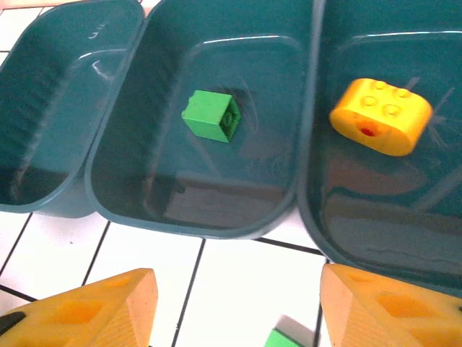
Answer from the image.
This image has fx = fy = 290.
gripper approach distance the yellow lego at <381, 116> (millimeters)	128
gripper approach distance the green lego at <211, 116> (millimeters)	175
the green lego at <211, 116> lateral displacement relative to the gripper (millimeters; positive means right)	-20
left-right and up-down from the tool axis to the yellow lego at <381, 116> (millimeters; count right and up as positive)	[103, 22]
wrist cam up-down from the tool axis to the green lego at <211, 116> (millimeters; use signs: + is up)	9
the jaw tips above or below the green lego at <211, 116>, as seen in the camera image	below
